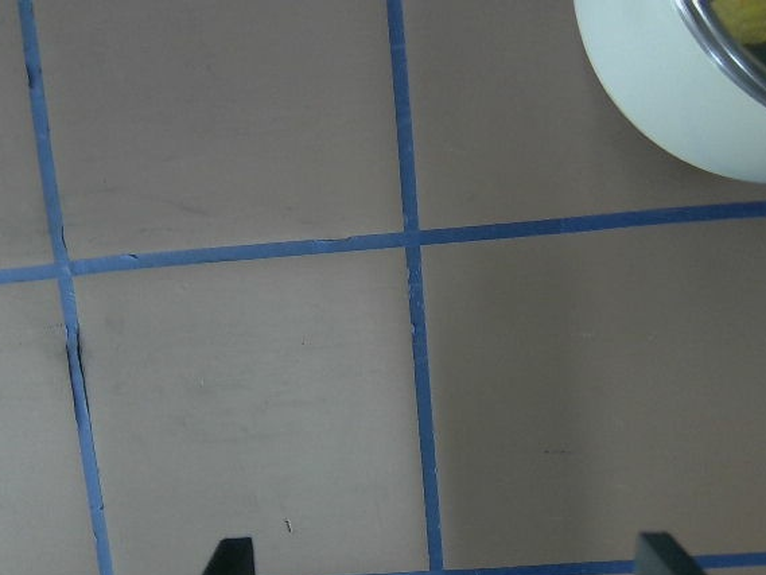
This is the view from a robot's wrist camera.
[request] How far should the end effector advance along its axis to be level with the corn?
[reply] Close to 18.2 centimeters.
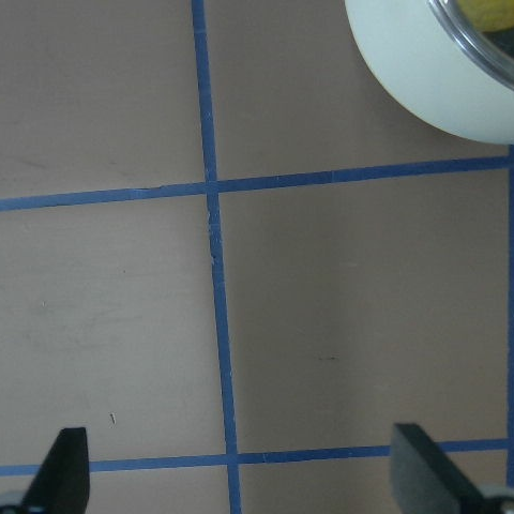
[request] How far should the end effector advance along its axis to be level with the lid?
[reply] Close to 18.3 centimeters.
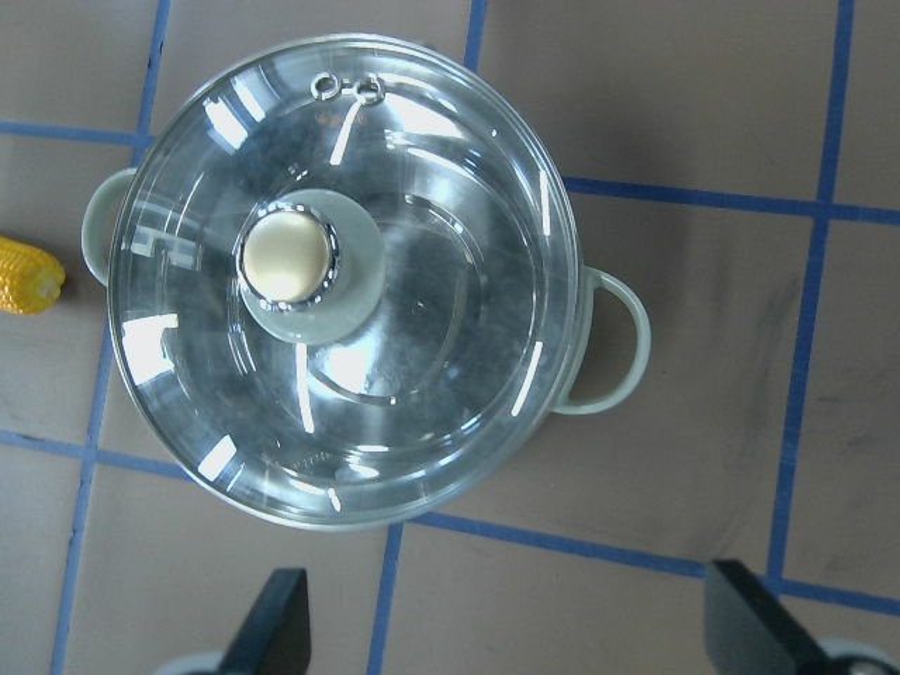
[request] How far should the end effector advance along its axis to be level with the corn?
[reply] Close to 30.9 centimeters.
